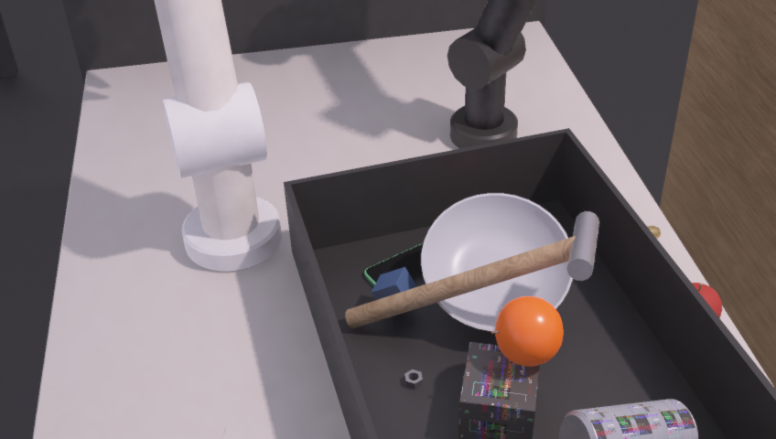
Estimate the camera's range to the nut at (414, 375). Use inches.
=> 44 in
Is the hammer at (490, 274) farther from the camera than pixel (379, 174)? Yes or no?
=> no
From the camera's point of view, is the box at (496, 396) or the bowl at (490, 240) farther away?
=> the bowl
Measure the bowl at (490, 240) to pixel (379, 174), straight line. Use inches.
=> 7 in
is pixel (685, 401) further away than 20 in from cam
Yes or no?
=> yes
